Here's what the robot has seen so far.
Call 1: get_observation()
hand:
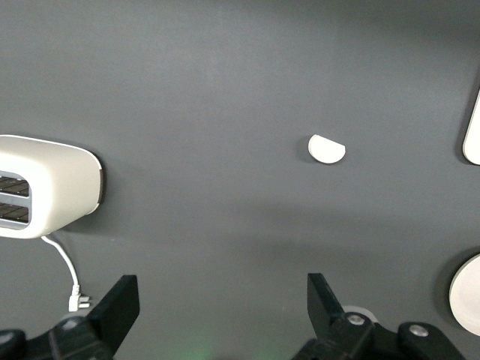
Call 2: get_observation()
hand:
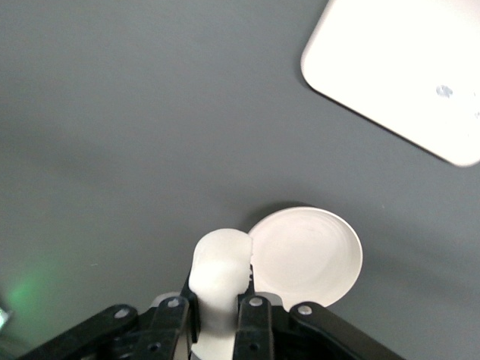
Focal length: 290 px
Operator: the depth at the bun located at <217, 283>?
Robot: Around 126 mm.
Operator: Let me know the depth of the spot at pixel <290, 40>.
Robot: The depth is 392 mm.
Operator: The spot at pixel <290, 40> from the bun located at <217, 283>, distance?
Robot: It's about 361 mm.
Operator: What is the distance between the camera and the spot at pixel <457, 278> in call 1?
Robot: That's 571 mm.
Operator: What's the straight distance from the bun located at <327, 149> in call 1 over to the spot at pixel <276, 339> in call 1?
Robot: It's about 429 mm.
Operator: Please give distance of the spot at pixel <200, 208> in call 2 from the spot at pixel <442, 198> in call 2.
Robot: Around 384 mm.
